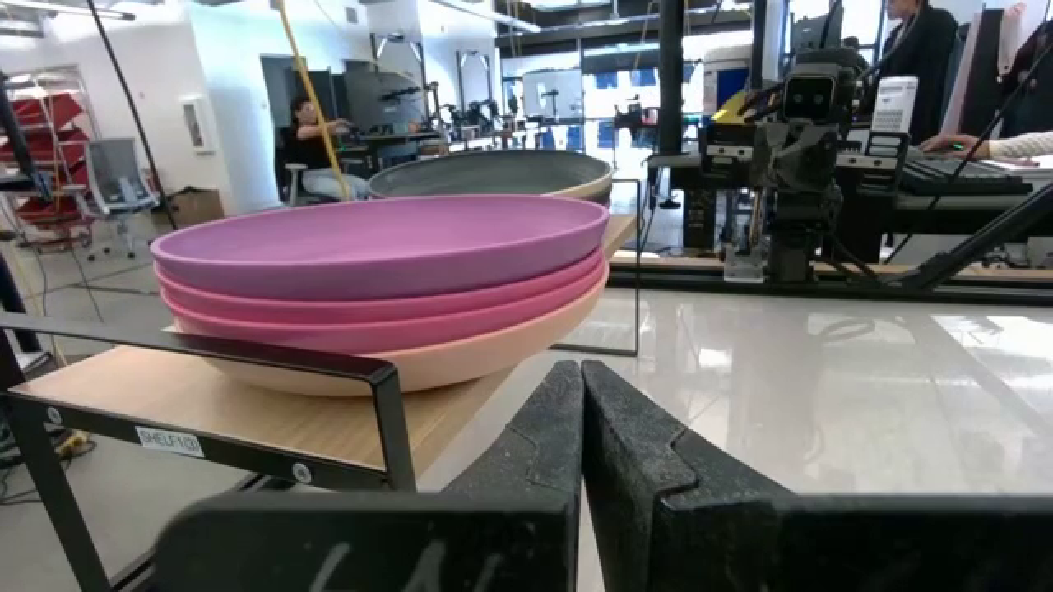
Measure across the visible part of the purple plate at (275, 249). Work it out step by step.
Physical size ≈ 15.8 cm
Opposite edges: (161, 268), (602, 231)
Size in the image = √((602 − 161)² + (268 − 231)²) = 443 px
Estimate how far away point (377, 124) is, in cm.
440.0
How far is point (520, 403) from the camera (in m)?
0.495
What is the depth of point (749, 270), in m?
0.744
